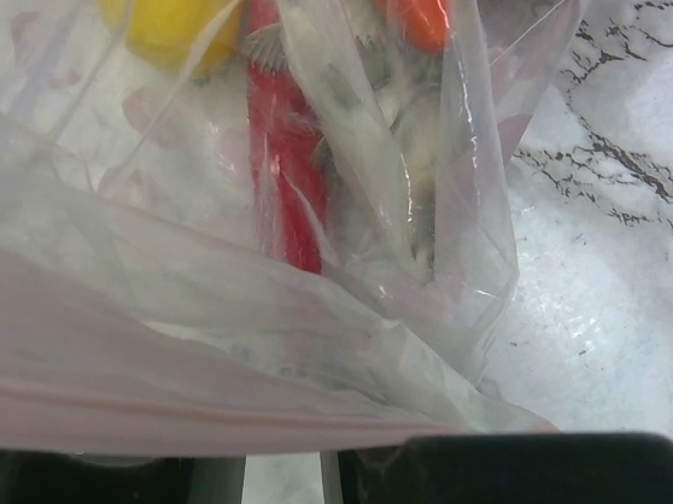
Looking from the camera, should the label 'the yellow lemon is on the right of the long red chili at (286,135)' be rejected? -> Yes
Pushing the yellow lemon away from the long red chili at (286,135): left or right, camera view? -> Left
